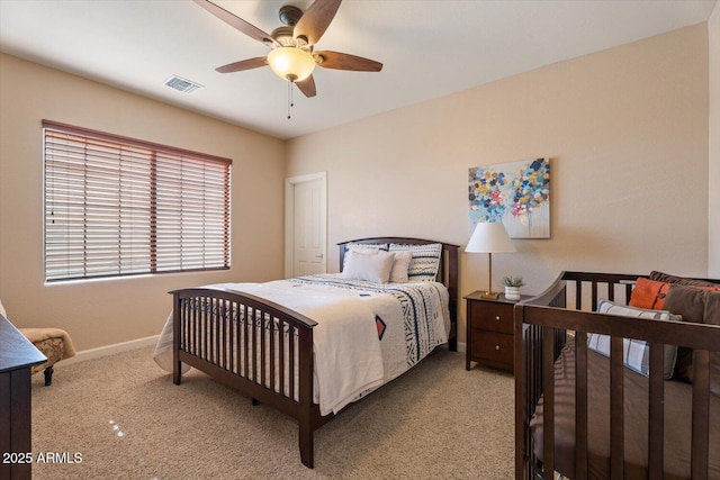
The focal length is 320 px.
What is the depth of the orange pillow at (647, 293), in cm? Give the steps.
Opposite edges: (631, 291), (665, 299)
Real span: about 18.7 cm
Apparent span = sqrt((665 - 631)^2 + (299 - 291)^2) = 35 px
Depth = focal length * real span / apparent span = 320 * 18.7 / 35 = 171.0 cm
